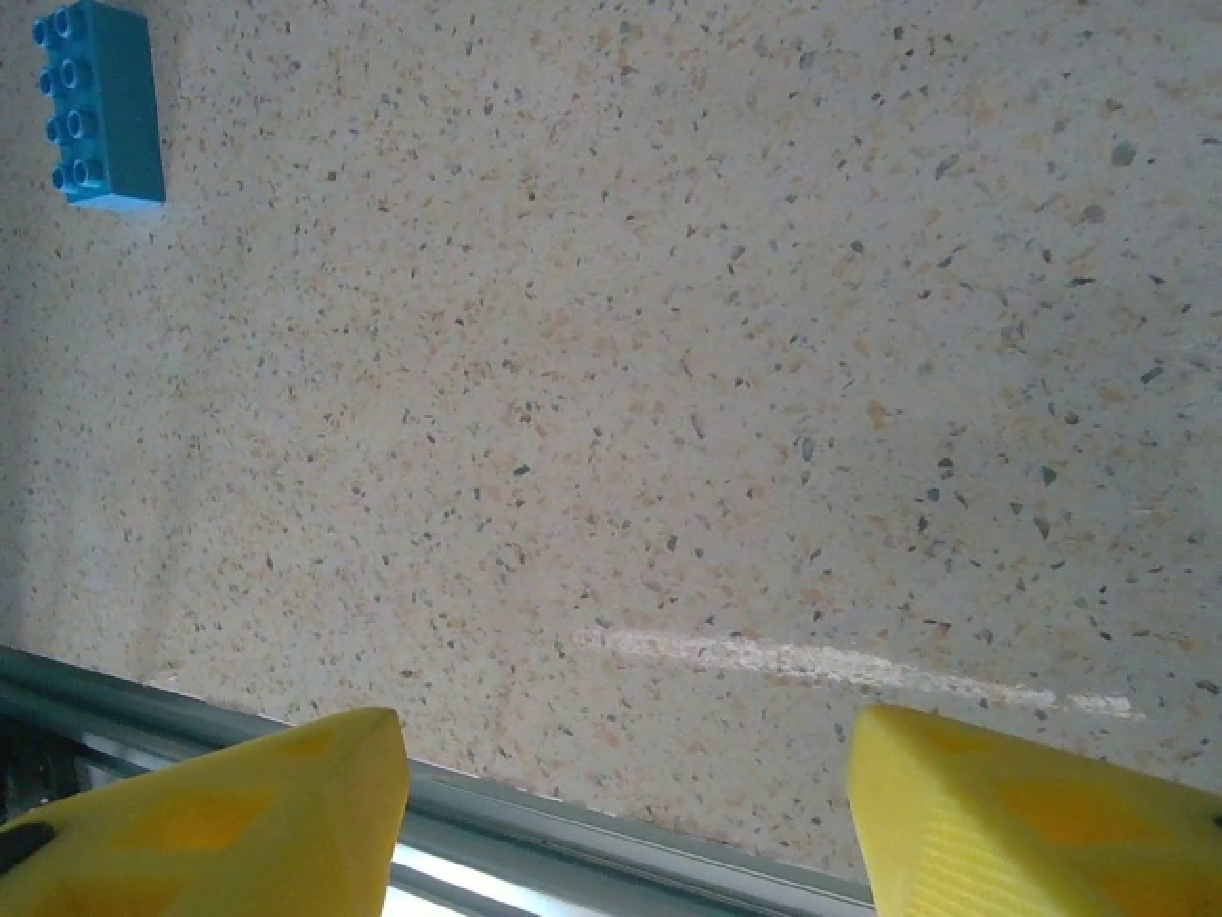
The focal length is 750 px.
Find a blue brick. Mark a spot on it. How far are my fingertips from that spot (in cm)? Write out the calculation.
Where the fingertips would meet: at (624, 744), depth ≈ 9.3 cm
Blue brick: at (96, 77), depth ≈ 25.2 cm
Forward = object depth - fingertip depth = 25.2 - 9.3 = 15.9 cm
Right of the fingertips ≈ -17.8 cm
Down from the fingertips ≈ -16.7 cm
Distance = sqrt(forward^2 + right^2 + down^2) = sqrt(15.9^2 + (-17.8)^2 + (-16.7)^2) = 29.1 cm
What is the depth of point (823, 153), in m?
0.154
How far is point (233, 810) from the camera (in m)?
0.068
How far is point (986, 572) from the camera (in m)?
0.149
